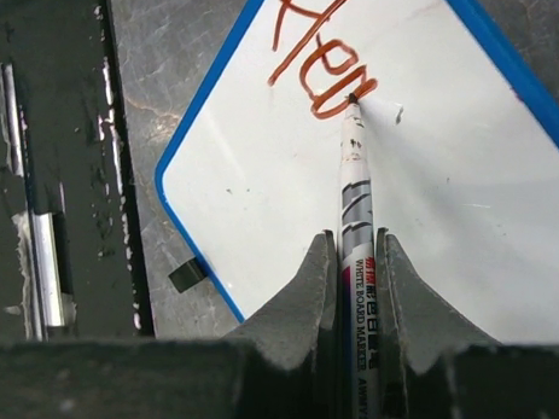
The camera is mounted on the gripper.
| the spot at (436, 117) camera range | 158 millimeters. |
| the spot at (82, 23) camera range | 348 millimeters. |
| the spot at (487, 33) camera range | 134 millimeters. |
